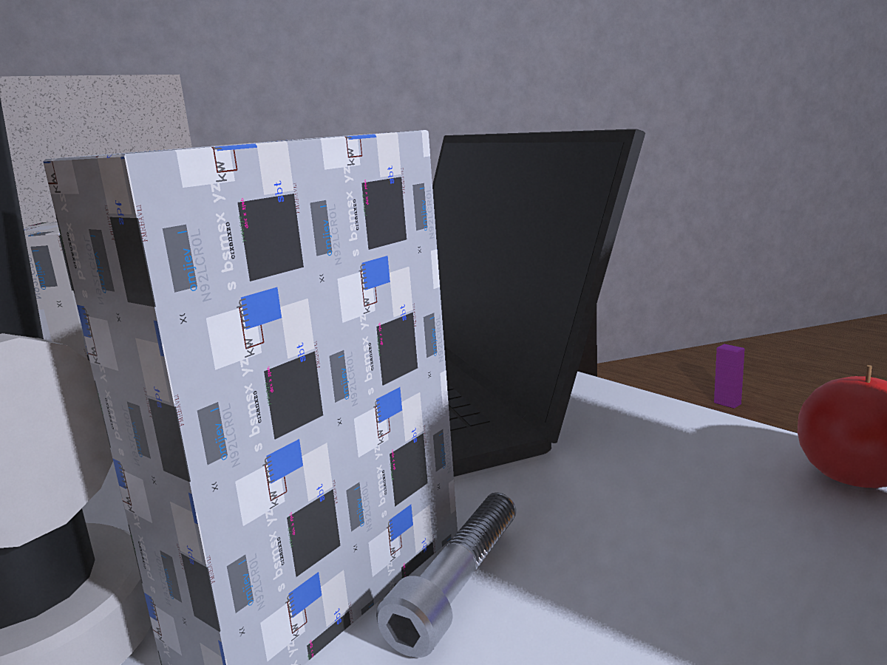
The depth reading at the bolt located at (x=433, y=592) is 30.6 centimetres.
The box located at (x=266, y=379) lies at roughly 27.0 centimetres from the camera.
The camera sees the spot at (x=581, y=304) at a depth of 46.9 centimetres.
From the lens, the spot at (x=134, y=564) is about 33.2 centimetres away.
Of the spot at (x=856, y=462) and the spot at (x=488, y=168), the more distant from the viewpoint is the spot at (x=488, y=168).
